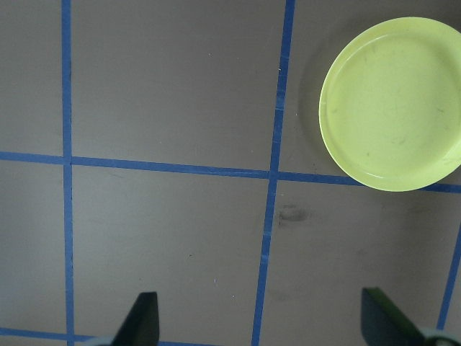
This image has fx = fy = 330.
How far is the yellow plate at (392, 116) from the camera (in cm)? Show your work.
Real span ≈ 18.3 cm
Edges: (389, 20), (389, 191)
Apparent span = 191 - 20 = 171 px
Distance from the camera = focal length × real span / apparent span = 330 × 18.3 / 171 = 35.3 cm
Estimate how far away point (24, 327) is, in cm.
43.8
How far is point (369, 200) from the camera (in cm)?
39.8
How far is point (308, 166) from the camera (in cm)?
39.0
